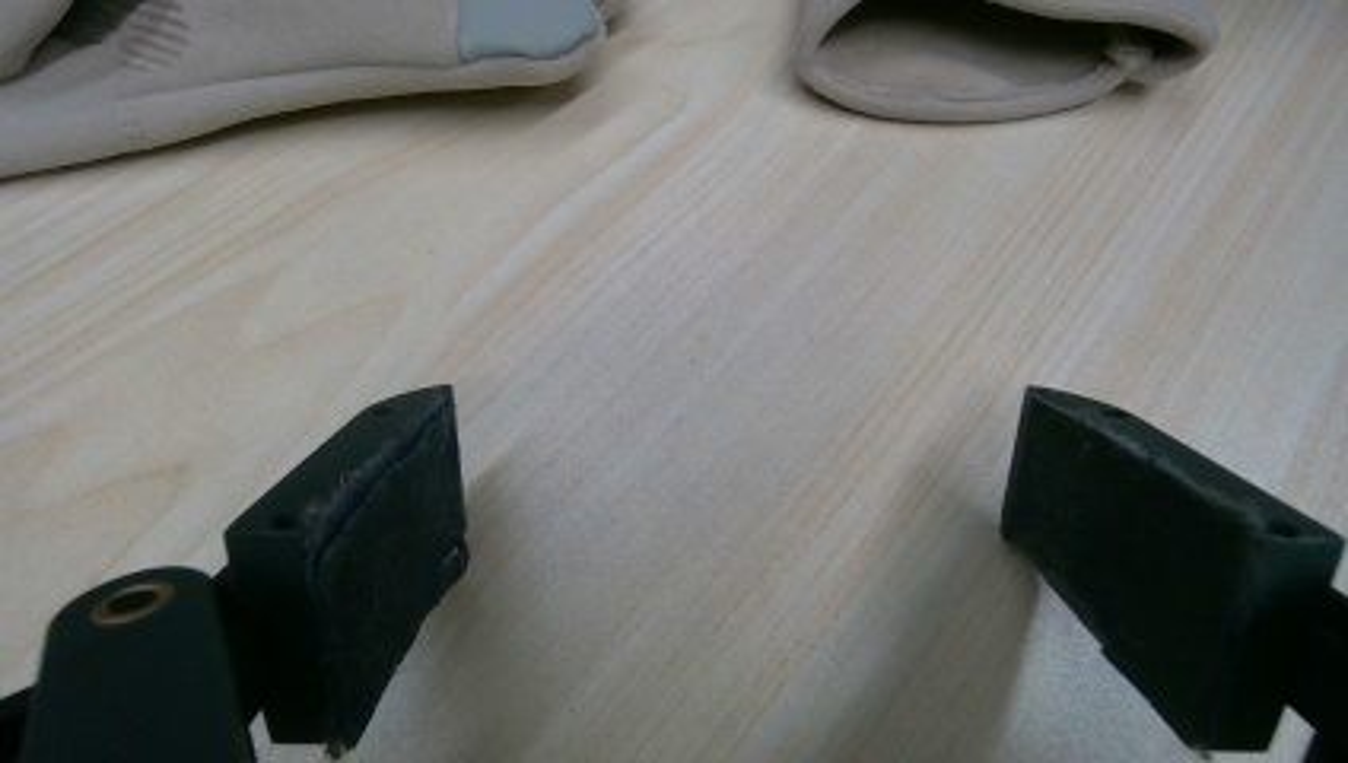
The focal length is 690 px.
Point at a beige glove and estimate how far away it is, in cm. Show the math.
Pixel: (910, 58)
Opposite edges: (799, 60), (1200, 60)
Apparent size = 1200 − 799 = 401 px
Actual size ≈ 8.2 cm
Distance from the camera = focal length × actual size ÷ apparent size = 690 × 8.2 ÷ 401 = 14.1 cm
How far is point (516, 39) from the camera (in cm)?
13.1
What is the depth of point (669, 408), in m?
0.11
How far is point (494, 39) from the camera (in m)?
0.13
